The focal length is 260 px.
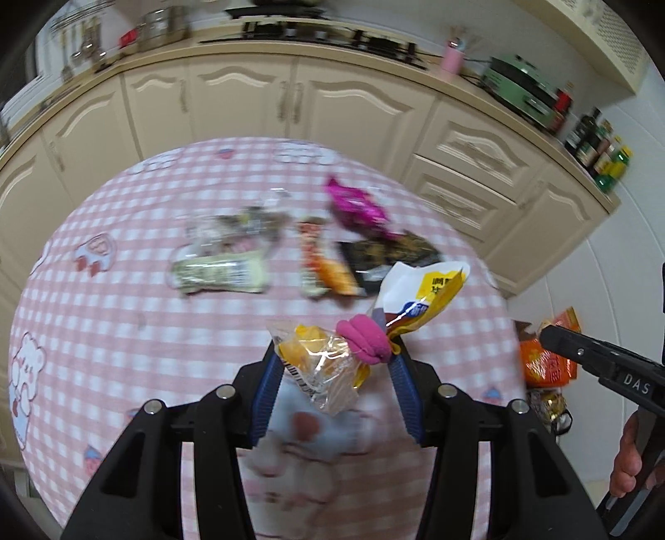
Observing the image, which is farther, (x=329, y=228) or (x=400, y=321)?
(x=329, y=228)

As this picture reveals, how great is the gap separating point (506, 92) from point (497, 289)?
77.3cm

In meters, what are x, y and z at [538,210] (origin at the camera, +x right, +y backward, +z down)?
(0.729, -0.676, -0.242)

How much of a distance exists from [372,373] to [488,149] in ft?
2.469

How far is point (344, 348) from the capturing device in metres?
0.110

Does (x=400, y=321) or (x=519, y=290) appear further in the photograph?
(x=519, y=290)

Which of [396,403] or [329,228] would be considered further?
[329,228]

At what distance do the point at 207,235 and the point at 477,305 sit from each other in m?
0.259

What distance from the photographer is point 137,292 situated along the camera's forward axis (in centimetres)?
16.7

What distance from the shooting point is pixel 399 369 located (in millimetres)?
96

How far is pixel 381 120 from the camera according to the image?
2.063 feet

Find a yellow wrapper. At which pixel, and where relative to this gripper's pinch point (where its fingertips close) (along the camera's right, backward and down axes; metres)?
[431,299], offset (0.045, 0.017, -0.025)

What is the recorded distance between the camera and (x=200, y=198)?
0.227 meters

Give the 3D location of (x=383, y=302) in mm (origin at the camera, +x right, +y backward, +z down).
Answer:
(24, -127, 12)

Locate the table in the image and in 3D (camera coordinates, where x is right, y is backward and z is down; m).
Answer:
(125, 316), at (-0.170, -0.154, 0.031)

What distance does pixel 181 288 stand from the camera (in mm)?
177

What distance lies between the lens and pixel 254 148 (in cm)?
28.2

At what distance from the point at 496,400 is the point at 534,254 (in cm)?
100.5

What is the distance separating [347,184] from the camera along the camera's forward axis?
0.879 ft
